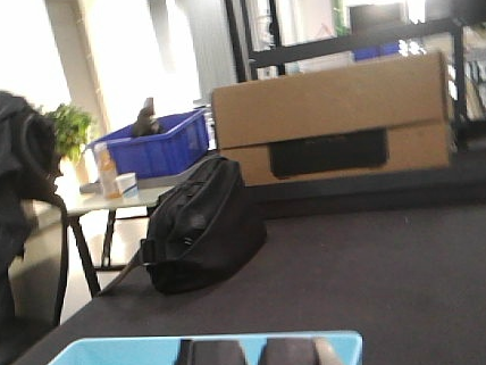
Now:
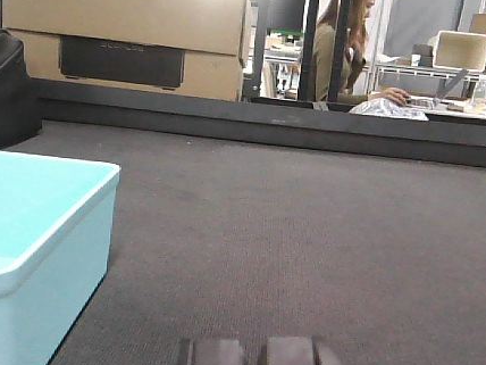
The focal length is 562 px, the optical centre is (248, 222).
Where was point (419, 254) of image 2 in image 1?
out of view
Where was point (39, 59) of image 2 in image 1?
[253, 169]
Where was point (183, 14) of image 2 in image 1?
[377, 94]
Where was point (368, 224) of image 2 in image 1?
out of view
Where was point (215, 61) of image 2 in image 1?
[419, 131]
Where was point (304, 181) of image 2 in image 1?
out of view
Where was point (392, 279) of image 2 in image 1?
out of view
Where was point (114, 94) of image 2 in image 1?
[324, 186]
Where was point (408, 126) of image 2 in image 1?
out of view
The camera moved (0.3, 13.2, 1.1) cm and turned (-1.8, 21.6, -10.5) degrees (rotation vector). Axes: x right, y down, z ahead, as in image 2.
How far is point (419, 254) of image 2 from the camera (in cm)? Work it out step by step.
Same point in image 1: out of view, so can't triangulate
Depth by eye ~ 65.1 cm
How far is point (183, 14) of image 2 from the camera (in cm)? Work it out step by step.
Same point in image 1: (377, 94)
Lens distortion: small
Corrected for the turn = (377, 94) rotated by (1.8, -21.6, 10.5) degrees = (186, 84)
Disparity in y = 84 - 14 = 70 px
Pixels from centre = 84 - 222 = -138 px
Depth = (focal length * move down - pixels from centre * move ahead) / disparity = (562 * 13.2 - (-138) * 1.1) / 70 = (7418.4 - (-151.8)) / 70 = 7570.2 / 70 = 108.1 cm
